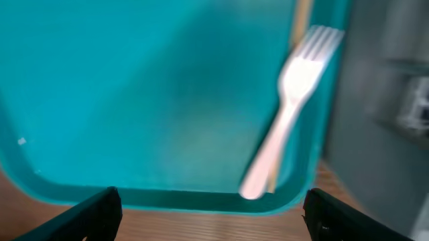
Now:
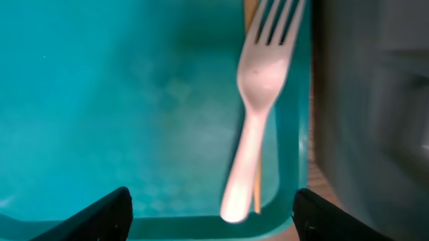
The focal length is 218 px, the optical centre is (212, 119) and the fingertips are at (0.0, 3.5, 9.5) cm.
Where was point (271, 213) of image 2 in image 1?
[282, 193]
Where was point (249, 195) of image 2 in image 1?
[267, 178]
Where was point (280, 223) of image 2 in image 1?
[288, 201]
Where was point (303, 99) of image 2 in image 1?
[321, 112]
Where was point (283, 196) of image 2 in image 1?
[293, 180]
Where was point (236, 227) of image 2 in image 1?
[250, 204]
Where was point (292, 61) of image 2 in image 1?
[322, 73]
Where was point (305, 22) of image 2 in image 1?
[335, 55]
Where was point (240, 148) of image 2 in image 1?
[269, 136]
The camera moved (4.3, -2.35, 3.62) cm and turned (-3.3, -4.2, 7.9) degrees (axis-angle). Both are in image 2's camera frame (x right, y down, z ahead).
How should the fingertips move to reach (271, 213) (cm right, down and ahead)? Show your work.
In image 1: (282, 193)
Lens distortion: small
Corrected for the turn = (282, 193) rotated by (3.3, 4.2, -7.9) degrees = (308, 170)
Disparity in y = 170 - 213 = -43 px
Pixels from centre = 170 - 119 = 51 px
Depth = (focal length * move down - pixels from centre * move ahead) / disparity = (218 * (-2.35) - 51 * 3.62) / (-43) = (-512.3 - 184.62) / (-43) = -696.92 / (-43) = 16.2 cm
Right of the camera = (x - centre x) * depth / focal length = (271 - 212) * 16.2 / 218 = 4.4 cm
Down from the camera = (y - centre y) * depth / focal length = (213 - 119) * 16.2 / 218 = 7.0 cm
From the fingertips = (right, down, depth) - fingertips = (4.4, 7.0, 16.2) - (0.0, 3.5, 9.5) = (4.4, 3.5, 6.7) cm
Between the fingers? no
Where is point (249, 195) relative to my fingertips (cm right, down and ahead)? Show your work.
In image 1: (267, 178)
Lens distortion: small
Corrected for the turn = (267, 178) rotated by (3.3, 4.2, -7.9) degrees = (290, 157)
Disparity in x = 290 - 249 = 41 px
Pixels from centre = 290 - 212 = 78 px
Depth = (focal length * move right - pixels from centre * move ahead) / disparity = (218 * 4.3 - 78 * 3.62) / 41 = (937.4 - 282.36) / 41 = 655.04 / 41 = 16.0 cm
Right of the camera = (x - centre x) * depth / focal length = (249 - 212) * 16.0 / 218 = 2.7 cm
Down from the camera = (y - centre y) * depth / focal length = (195 - 119) * 16.0 / 218 = 5.6 cm
From the fingertips = (right, down, depth) - fingertips = (2.7, 5.6, 16.0) - (0.0, 3.5, 9.5) = (2.7, 2.1, 6.5) cm
Between the fingers? no
